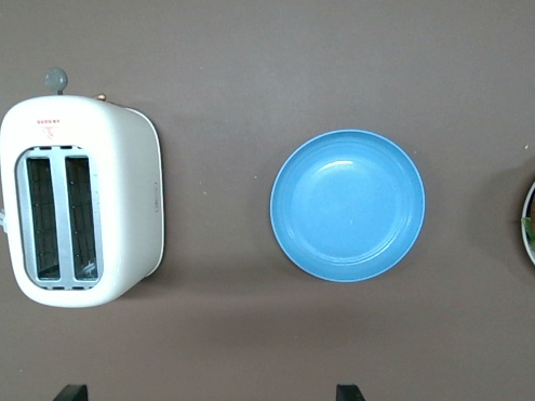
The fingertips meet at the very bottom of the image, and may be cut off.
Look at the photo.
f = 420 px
Checking: how far is the blue plate at [348, 191] from my camera right now?
21.9 inches
Quick one: lateral offset from the jaws to the white toaster at [79, 157]?
6.1 inches left
Along the gripper's pointing direction, how far is the fingertip plane from the white toaster at [79, 157]?
10.7 inches
what correction lines the end effector up with the blue plate at [348, 191]? horizontal and vertical
6.0 inches right; 3.3 inches up
Work out whether, in its camera frame, the gripper shifts up or down to point straight at the white toaster at [79, 157].
up
